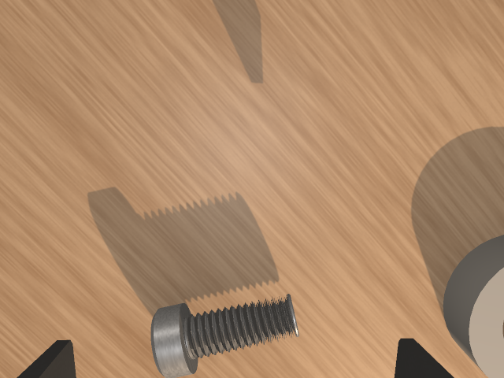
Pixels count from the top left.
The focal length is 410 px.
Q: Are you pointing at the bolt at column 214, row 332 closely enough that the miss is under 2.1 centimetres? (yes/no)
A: yes
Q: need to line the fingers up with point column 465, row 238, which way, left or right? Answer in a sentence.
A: Relative to my fingers, point column 465, row 238 is on my right.
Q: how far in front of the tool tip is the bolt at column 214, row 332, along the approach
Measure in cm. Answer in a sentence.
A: The remaining forward travel before the fingers are even with the bolt at column 214, row 332 is 2.4 centimetres.
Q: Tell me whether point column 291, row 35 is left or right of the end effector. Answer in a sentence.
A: Horizontally, point column 291, row 35 is offset from the gripper to the right.
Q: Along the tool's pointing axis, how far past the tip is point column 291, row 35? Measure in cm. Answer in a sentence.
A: In the gripper's forward direction, the gap from the tips to point column 291, row 35 measures 4.9 centimetres.
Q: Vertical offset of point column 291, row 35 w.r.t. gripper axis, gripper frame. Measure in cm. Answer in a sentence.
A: Relative to where the jaws point in the wrist view, point column 291, row 35 is 9.5 centimetres up.
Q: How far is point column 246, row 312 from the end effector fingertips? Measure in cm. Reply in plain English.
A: Straight-line range from the fingertips to point column 246, row 312: 2.8 centimetres.
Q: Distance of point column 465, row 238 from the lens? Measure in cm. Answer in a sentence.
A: The depth of point column 465, row 238 is 15.7 centimetres.
